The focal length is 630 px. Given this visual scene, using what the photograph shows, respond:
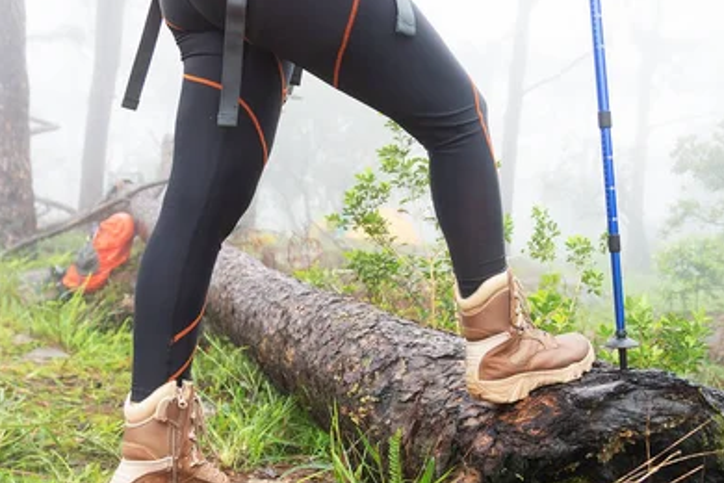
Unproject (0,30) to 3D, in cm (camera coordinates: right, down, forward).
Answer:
(-453, -265, 782)

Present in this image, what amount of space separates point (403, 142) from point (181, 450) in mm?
2697

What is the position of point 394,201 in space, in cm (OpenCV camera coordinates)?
(154, -190, 2935)

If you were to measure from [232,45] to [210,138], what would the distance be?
217 millimetres

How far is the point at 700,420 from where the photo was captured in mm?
1401

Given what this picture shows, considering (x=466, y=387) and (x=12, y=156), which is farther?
(x=12, y=156)

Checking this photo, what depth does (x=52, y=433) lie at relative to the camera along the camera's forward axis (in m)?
2.60

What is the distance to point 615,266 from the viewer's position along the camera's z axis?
5.91 ft

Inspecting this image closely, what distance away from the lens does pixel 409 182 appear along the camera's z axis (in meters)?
3.64

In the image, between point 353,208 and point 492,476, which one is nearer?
point 492,476

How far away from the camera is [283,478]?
2.06 meters

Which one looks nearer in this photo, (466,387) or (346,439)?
(466,387)

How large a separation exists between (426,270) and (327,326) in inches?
46.1

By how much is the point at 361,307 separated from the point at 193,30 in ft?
4.38

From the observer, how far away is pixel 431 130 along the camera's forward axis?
141cm

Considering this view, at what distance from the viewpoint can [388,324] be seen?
7.30 feet

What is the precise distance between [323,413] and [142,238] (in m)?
4.18

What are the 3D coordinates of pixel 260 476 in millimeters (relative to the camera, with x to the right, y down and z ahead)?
(-332, 771, 2115)

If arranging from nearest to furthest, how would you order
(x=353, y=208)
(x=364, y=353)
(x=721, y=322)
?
(x=364, y=353), (x=353, y=208), (x=721, y=322)

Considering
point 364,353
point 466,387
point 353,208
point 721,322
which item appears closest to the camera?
point 466,387

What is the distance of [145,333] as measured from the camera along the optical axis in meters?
1.43

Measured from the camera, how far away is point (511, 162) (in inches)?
726

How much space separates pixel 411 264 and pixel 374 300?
12.7 inches
